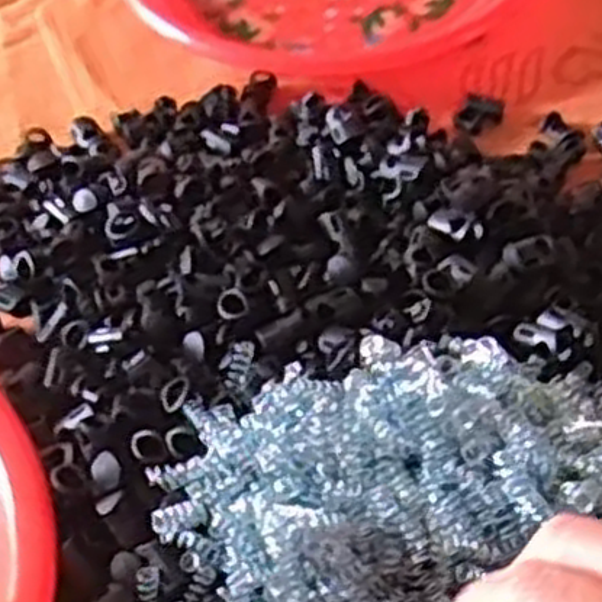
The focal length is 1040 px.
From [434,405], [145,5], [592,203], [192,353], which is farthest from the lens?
[145,5]

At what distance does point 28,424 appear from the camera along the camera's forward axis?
0.381 metres

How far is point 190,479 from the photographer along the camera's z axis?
34.0cm

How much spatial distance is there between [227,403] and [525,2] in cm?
31.7

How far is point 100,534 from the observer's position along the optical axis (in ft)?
1.136

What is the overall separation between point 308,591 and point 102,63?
1.047 feet

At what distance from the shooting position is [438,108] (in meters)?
0.525

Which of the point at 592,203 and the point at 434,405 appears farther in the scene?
the point at 592,203

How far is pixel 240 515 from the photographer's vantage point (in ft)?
1.086

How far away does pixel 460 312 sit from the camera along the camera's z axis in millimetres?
380

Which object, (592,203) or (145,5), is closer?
(592,203)

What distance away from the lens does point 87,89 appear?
20.86 inches

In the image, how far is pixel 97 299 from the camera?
405 mm

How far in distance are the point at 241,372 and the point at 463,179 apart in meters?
0.135

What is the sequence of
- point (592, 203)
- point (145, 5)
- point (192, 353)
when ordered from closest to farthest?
point (192, 353), point (592, 203), point (145, 5)

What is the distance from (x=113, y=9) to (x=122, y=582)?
0.339 meters

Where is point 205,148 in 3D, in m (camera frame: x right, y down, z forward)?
(-0.043, -0.068, 0.492)

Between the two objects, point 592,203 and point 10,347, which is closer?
point 10,347

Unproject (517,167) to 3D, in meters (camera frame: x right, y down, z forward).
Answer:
(0.098, -0.059, 0.484)

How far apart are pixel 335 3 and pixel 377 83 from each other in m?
0.063

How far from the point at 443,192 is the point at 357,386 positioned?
0.124 meters

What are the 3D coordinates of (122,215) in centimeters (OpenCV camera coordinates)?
(-7.0, -3.2, 42.1)

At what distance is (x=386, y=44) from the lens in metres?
0.547
